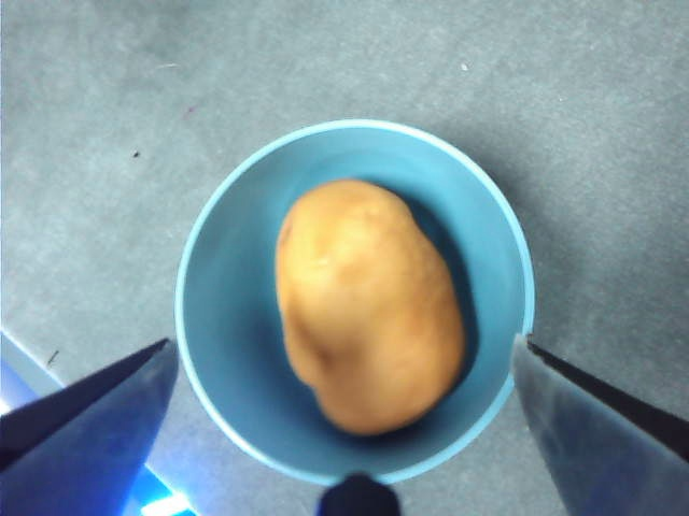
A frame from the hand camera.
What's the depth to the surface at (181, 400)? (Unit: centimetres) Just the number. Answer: 22.5
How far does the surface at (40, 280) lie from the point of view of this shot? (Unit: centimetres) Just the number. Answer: 25.3
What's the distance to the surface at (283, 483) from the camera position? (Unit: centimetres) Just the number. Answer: 6.3
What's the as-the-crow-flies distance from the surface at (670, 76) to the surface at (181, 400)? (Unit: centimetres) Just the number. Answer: 25.8
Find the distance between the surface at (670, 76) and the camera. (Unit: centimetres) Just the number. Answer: 20.6
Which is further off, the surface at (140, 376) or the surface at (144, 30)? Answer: surface at (144, 30)
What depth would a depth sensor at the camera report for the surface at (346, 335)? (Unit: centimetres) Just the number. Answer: 15.6
